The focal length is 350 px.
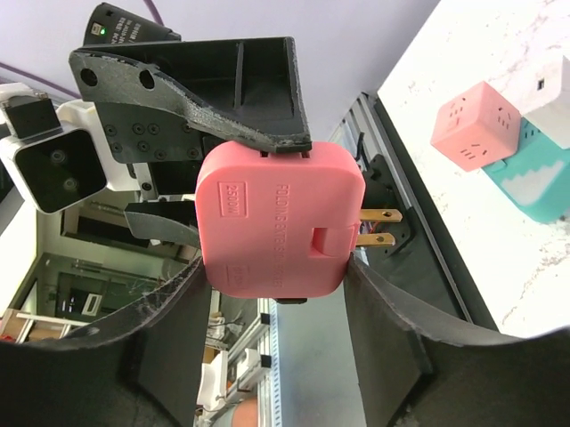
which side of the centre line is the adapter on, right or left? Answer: Right
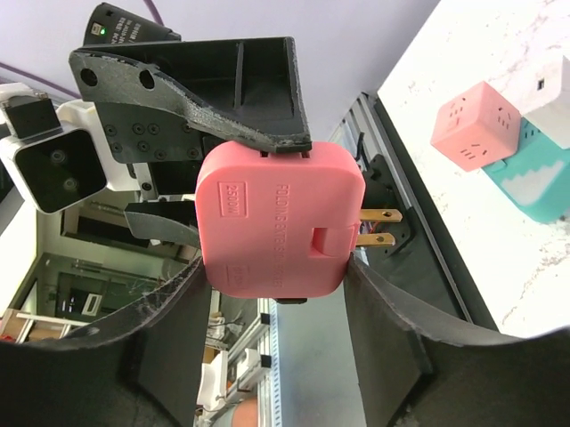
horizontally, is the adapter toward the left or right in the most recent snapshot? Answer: Right
